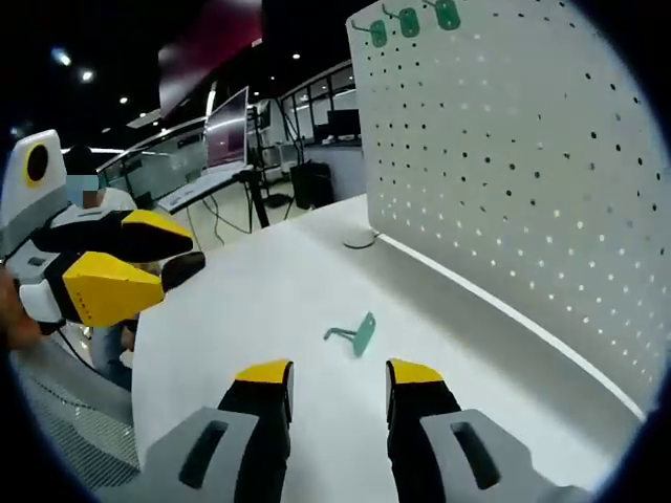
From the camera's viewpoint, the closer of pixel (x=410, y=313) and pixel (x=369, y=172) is pixel (x=410, y=313).
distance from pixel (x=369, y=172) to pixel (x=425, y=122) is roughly 13.0 cm
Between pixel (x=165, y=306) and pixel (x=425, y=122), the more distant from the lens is pixel (x=165, y=306).
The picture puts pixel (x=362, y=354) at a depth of 18.8 cm.
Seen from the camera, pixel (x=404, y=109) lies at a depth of 20.8 cm.
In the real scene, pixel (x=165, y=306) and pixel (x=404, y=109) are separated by 43.5 cm, point to point.
